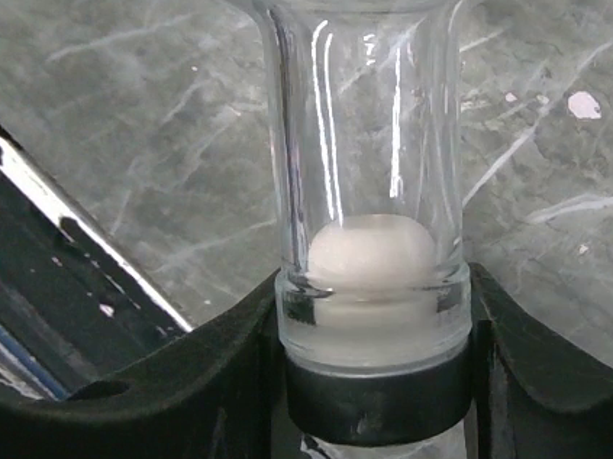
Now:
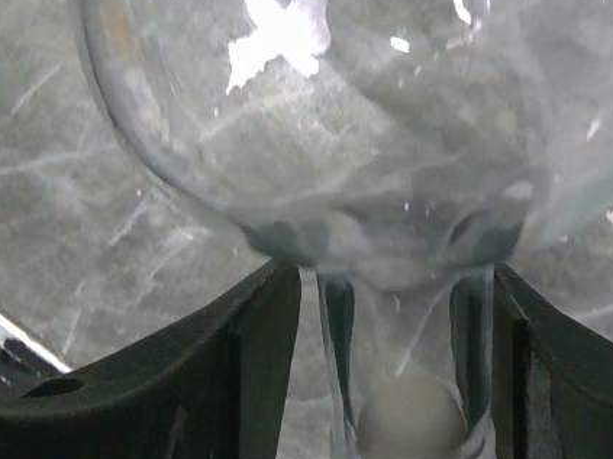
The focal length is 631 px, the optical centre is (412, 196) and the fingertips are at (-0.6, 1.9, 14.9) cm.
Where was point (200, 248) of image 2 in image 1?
[246, 125]
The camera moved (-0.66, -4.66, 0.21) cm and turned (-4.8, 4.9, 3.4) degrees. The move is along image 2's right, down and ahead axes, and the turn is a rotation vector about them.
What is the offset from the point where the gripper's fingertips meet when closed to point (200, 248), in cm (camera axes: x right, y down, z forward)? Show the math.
Same point in image 1: (246, 125)
Lens distortion: small
With the camera's turn undone = (246, 125) rotated by (4.8, -4.9, -3.4) degrees = (179, 80)
Parallax in y = 80 − 248 = -168 px
Pixels from centre = 80 − 196 = -116 px
Depth = (focal length × move down − pixels from centre × move ahead) / parallax = (631 × (-4.66) − (-116) × 0.21) / (-168) = (-2940.46 − (-24.36)) / (-168) = -2916.1 / (-168) = 17.4 cm
Right of the camera = (x − centre x) × depth / focal length = (200 − 412) × 17.4 / 631 = -5.8 cm
Down from the camera = (y − centre y) × depth / focal length = (248 − 196) × 17.4 / 631 = 1.4 cm
From the fingertips = (right, down, depth) − fingertips = (-5.8, 1.4, 17.4) − (-0.6, 1.9, 14.9) = (-5.2, -0.5, 2.5) cm
Between the fingers? no
